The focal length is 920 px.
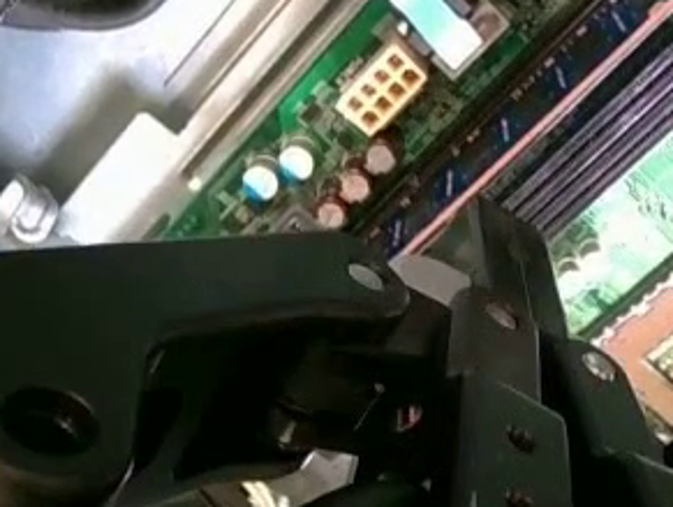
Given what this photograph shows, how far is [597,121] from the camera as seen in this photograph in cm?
19.8

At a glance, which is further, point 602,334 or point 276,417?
point 602,334

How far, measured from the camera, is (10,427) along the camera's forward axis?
7.3 cm

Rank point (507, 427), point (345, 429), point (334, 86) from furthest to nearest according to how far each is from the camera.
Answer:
point (334, 86) > point (345, 429) > point (507, 427)

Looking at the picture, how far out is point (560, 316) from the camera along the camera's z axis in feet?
0.439

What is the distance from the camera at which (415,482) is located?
92 millimetres

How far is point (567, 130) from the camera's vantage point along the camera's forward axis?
20.3 centimetres

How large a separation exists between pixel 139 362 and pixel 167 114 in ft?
0.501

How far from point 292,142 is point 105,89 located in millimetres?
52

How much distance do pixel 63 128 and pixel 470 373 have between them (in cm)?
16.0

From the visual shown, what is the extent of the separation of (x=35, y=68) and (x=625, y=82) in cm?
13.7

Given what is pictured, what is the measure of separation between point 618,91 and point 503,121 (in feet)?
0.102

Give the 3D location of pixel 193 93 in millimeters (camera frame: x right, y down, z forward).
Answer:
(-33, -38, 225)

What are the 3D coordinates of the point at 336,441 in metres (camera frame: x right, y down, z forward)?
(0.000, 0.023, 0.112)

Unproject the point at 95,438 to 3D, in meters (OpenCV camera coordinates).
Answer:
(-0.018, 0.014, 0.073)

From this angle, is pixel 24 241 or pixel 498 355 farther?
pixel 24 241

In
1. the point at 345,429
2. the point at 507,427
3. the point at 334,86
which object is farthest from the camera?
the point at 334,86

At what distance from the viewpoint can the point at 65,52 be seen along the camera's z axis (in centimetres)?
22.5

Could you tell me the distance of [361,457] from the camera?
0.111m

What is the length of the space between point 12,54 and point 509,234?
0.444 ft

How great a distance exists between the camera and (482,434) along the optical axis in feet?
0.293

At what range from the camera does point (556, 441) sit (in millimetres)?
93

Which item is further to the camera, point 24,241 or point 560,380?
point 24,241
